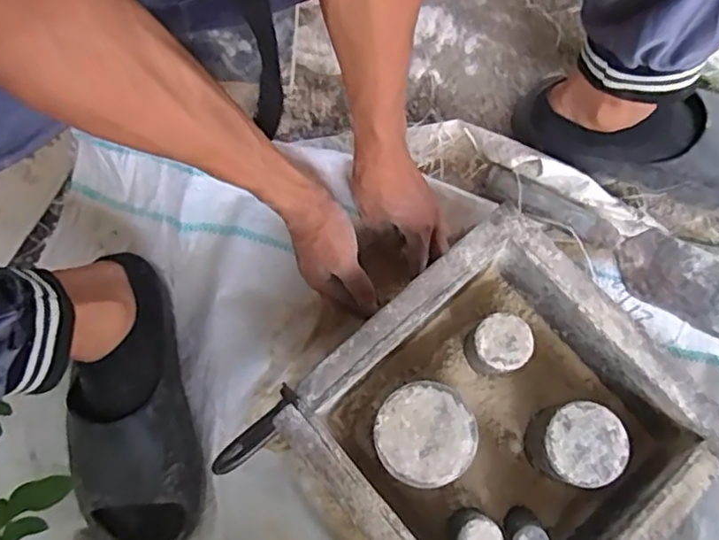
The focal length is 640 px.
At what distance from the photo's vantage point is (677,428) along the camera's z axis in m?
0.48

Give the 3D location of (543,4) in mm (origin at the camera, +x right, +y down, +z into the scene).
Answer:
(193, -278, 671)

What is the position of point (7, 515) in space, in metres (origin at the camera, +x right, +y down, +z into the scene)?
(-0.233, 0.162, 0.428)

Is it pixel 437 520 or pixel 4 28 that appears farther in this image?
pixel 437 520

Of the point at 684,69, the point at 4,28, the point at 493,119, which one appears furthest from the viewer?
the point at 493,119

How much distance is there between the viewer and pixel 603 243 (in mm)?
575

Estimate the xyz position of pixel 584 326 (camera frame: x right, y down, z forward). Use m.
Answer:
(0.172, 0.043, 0.491)

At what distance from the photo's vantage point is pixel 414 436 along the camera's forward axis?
1.521ft

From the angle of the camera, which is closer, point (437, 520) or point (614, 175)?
point (437, 520)

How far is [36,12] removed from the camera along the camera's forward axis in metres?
0.30

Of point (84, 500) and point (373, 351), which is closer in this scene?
point (373, 351)

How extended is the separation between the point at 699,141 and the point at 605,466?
0.30m

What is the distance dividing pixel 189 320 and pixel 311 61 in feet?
0.94

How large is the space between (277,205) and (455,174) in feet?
0.68

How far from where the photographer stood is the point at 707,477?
451mm

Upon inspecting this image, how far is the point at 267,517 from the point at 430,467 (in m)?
0.18

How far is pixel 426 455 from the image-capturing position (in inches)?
18.05

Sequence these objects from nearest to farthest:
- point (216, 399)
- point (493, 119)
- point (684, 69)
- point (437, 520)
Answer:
point (684, 69)
point (437, 520)
point (216, 399)
point (493, 119)

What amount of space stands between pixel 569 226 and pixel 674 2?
227 millimetres

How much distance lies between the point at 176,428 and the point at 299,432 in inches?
5.76

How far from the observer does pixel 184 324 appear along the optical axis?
23.87 inches

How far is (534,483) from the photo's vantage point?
509 millimetres

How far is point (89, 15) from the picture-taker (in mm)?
332
